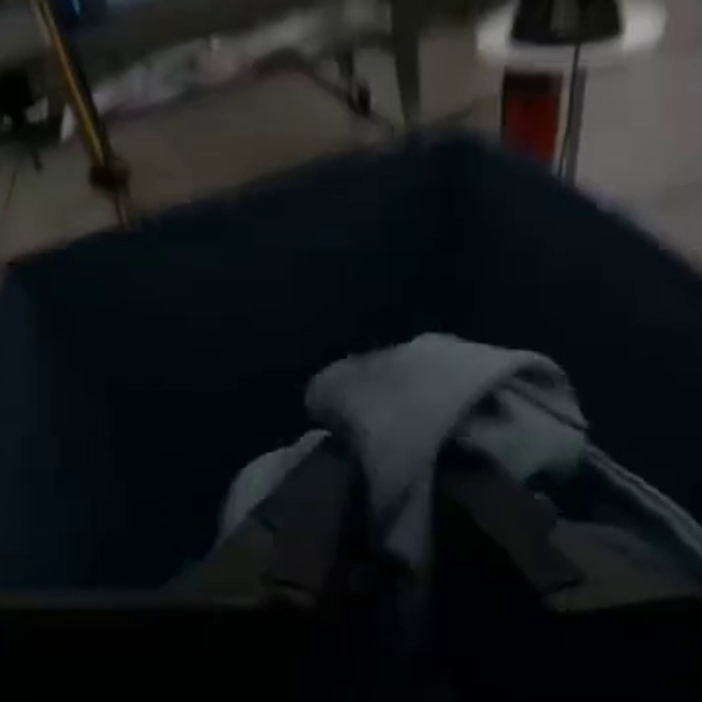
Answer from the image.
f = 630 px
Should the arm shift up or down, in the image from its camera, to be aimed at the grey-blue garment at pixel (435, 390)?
Up
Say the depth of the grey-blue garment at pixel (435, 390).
About 10.0 cm
